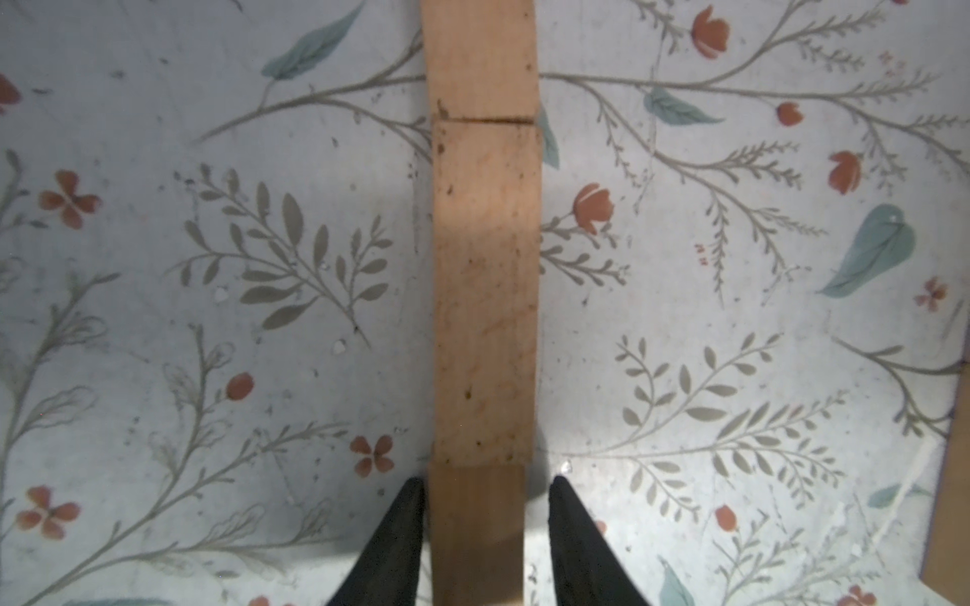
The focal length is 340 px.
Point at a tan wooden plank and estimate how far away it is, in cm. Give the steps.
Pixel: (480, 34)
Edge pixels: (425, 59), (536, 59)
Size in pixels = 536 - 425 = 111 px
True size ~ 2.4 cm
Depth = focal length * true size / size in pixels = 340 * 2.4 / 111 = 7.4 cm
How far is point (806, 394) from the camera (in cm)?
10.5
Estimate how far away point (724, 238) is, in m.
0.096
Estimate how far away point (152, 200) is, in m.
0.081
